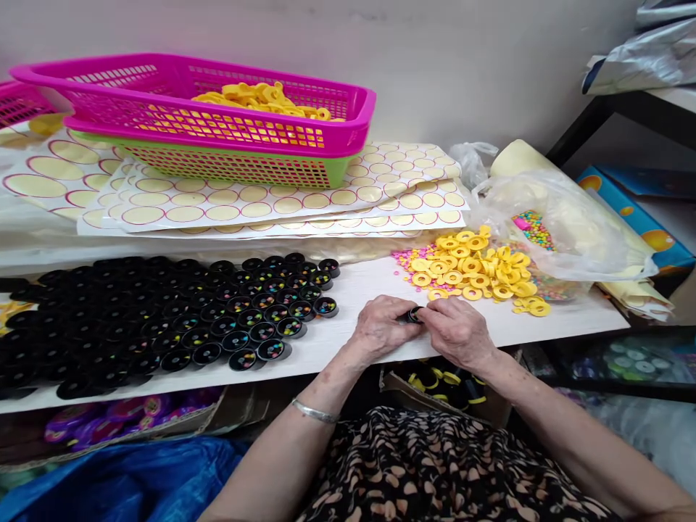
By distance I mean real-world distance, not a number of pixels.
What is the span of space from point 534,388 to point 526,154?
628 mm

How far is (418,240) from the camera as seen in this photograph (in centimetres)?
41.9

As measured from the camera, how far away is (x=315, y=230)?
0.368m

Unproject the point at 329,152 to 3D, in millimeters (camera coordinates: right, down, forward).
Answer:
(-20, -184, 300)

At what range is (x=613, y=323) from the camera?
12.25 inches

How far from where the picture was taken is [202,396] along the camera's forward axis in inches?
18.37

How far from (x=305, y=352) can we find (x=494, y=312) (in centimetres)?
30.0

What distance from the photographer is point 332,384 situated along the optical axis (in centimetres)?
27.1

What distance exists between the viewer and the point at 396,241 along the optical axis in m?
0.406

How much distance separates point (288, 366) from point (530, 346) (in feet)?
2.799

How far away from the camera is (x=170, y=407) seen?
0.452 meters

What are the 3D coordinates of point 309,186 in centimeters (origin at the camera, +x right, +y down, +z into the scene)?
(-5.6, -15.6, 37.6)

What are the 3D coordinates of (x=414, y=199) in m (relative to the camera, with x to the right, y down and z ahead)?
(0.119, -0.144, 0.390)

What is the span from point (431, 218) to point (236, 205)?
1.004ft

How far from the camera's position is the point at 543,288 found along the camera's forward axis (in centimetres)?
33.3

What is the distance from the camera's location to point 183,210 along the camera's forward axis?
0.360 metres

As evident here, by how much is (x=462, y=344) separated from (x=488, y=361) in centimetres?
4.4

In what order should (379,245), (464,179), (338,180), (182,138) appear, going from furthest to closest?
(464,179), (379,245), (338,180), (182,138)

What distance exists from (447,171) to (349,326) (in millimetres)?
397

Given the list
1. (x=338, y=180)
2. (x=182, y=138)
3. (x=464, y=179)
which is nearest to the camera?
(x=182, y=138)

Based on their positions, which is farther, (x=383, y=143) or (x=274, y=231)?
(x=383, y=143)

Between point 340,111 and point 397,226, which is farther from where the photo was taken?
point 340,111

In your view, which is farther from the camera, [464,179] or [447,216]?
[464,179]
